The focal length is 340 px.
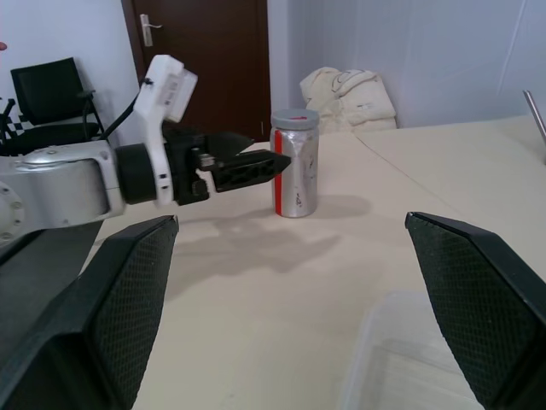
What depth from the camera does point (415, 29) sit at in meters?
0.981

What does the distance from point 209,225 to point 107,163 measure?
14.3cm

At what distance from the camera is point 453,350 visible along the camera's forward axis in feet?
0.255

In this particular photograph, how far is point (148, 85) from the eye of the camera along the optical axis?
0.772 ft

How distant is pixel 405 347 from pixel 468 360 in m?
0.161

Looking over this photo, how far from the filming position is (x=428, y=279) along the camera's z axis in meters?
0.090

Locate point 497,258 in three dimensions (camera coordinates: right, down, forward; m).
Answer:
(0.046, 0.011, 0.067)

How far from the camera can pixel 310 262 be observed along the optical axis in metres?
0.300

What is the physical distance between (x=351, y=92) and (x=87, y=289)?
120.1cm

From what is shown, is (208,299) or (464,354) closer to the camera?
(464,354)

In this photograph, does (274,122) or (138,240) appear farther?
(274,122)

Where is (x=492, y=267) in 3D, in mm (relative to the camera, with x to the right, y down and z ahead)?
(44, 13, 66)

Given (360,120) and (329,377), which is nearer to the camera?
(329,377)

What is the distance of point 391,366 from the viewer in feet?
0.668

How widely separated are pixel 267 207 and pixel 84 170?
0.206 metres

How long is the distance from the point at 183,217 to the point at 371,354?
0.240m

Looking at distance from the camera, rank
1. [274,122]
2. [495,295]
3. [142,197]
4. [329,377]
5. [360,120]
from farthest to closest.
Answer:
[360,120]
[274,122]
[142,197]
[329,377]
[495,295]

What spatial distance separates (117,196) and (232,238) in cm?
12.4

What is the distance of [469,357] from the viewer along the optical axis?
0.072 meters

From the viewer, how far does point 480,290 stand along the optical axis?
0.068m

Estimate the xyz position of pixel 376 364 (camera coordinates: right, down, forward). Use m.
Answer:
(0.066, 0.100, 0.205)

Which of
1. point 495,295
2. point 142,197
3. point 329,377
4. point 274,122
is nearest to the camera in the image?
point 495,295

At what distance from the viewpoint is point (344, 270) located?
0.947 ft
